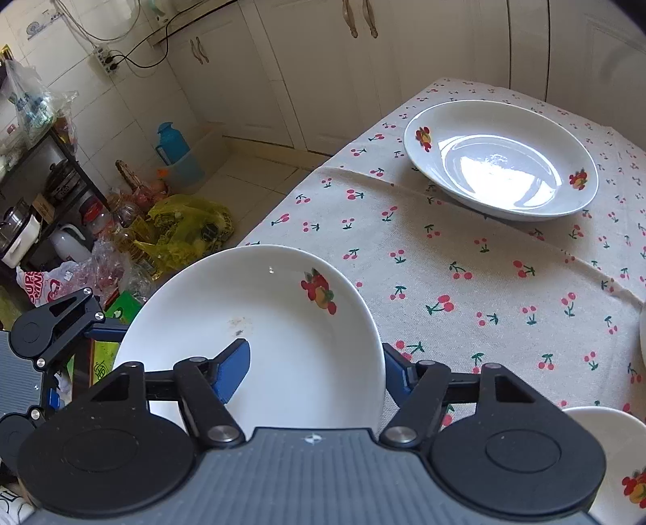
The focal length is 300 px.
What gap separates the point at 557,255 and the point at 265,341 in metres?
0.206

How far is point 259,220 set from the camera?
3.733 feet

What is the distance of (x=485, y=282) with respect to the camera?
17.0 cm

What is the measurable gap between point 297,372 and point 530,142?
0.994ft

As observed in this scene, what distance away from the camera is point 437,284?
18.0 centimetres

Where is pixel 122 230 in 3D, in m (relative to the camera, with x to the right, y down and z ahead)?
(-0.714, -0.176, 0.957)

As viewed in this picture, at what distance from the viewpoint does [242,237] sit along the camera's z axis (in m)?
1.101

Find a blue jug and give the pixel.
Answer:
(174,141)

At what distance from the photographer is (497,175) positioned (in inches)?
8.64

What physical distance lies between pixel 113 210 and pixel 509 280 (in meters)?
1.393

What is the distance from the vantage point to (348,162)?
281mm

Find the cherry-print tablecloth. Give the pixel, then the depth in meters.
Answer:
(444, 263), 0.187 meters

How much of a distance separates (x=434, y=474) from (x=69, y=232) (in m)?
1.526

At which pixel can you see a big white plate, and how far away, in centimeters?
[283, 335], 16.7 centimeters

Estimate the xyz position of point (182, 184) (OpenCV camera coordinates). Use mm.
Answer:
(-644, -460, 1345)

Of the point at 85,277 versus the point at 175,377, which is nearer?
the point at 175,377

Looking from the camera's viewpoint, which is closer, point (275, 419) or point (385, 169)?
point (275, 419)

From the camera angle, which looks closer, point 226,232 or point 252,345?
point 252,345

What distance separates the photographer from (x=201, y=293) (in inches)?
7.29

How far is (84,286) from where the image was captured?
889mm
